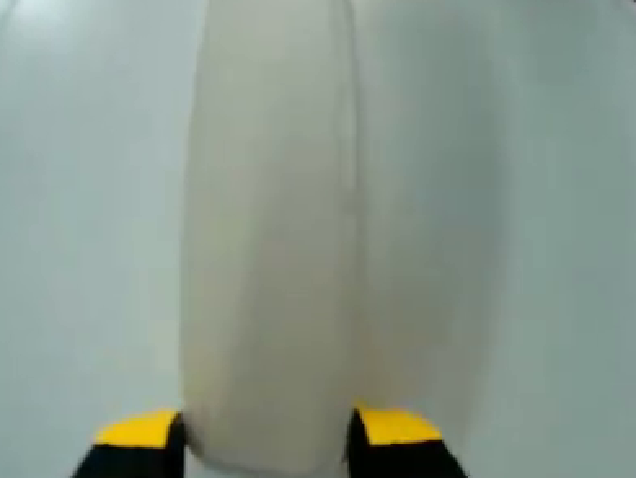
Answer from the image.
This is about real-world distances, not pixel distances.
The direct distance between pixel (131, 361) and pixel (537, 116) works out to 214 millimeters.
From the look of it, pixel (131, 134) is 140 millimeters from the camera.
Subtracting the depth of pixel (268, 87) from that of pixel (387, 312) gives 25 millimeters.
Comparing pixel (537, 116) with pixel (198, 314), the object at greater depth is pixel (537, 116).
The distance between the lens and pixel (131, 361) is 128 millimeters.
The distance between the lens and pixel (542, 345) is 115 millimeters.
